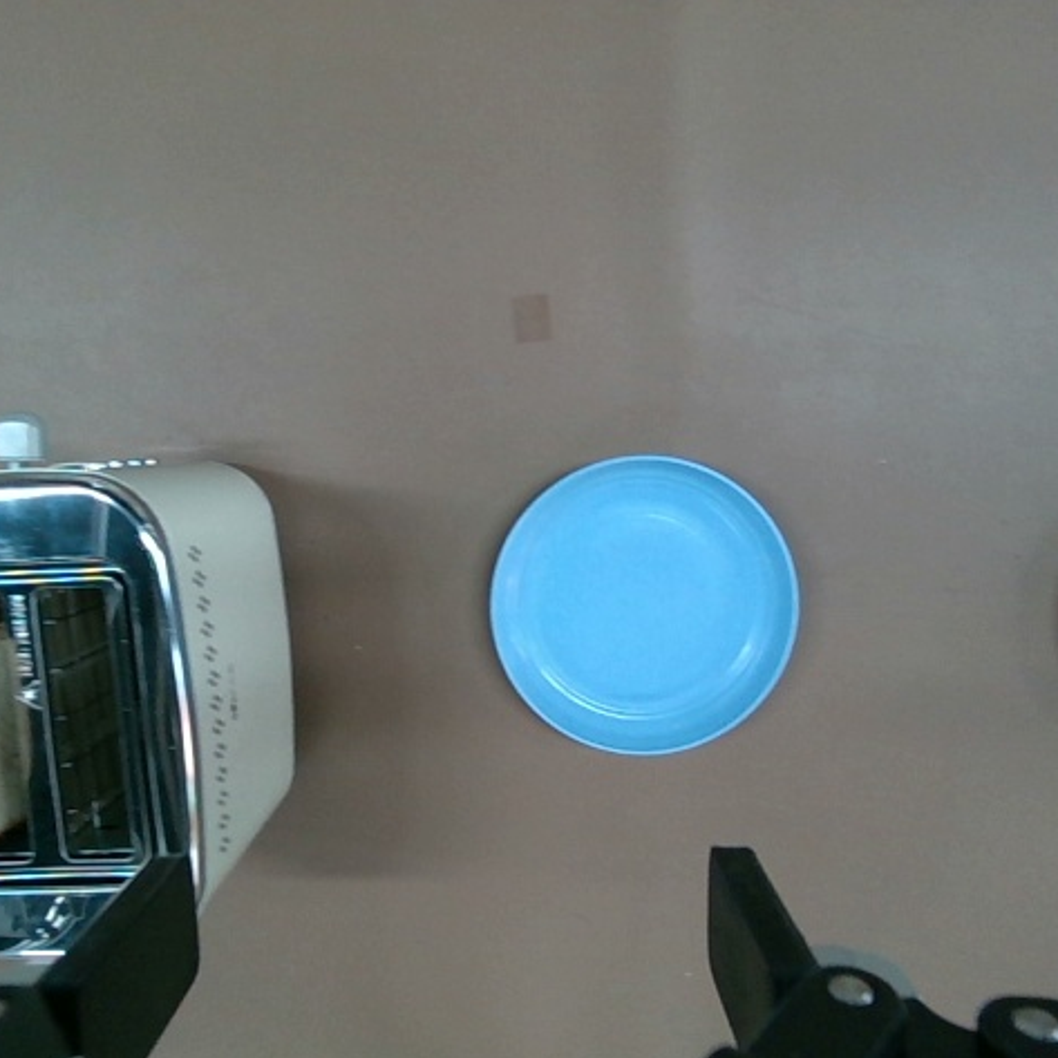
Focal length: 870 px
Input: To get to the toaster in this view, which way must the blue plate at pixel x=647, y=584 slide, left or right?
a) right
b) left
Output: b)
Input: Is the blue plate at pixel x=647, y=584 thinner than 360 mm in width?
a) Yes
b) No
Output: a)
